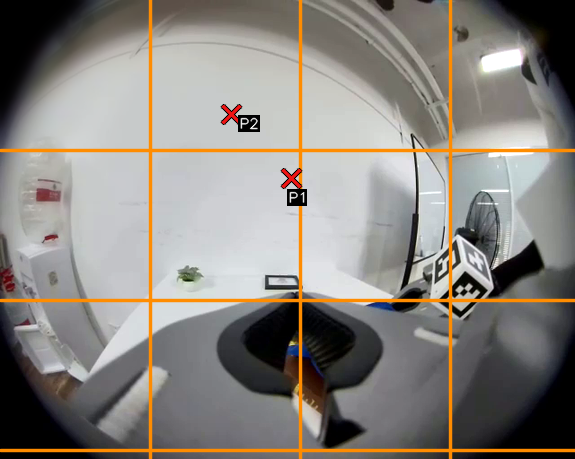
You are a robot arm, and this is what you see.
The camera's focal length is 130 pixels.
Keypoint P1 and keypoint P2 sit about forty-three centimetres from each other.
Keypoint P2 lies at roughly forty-nine centimetres from the camera.
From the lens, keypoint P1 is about sixty-four centimetres away.
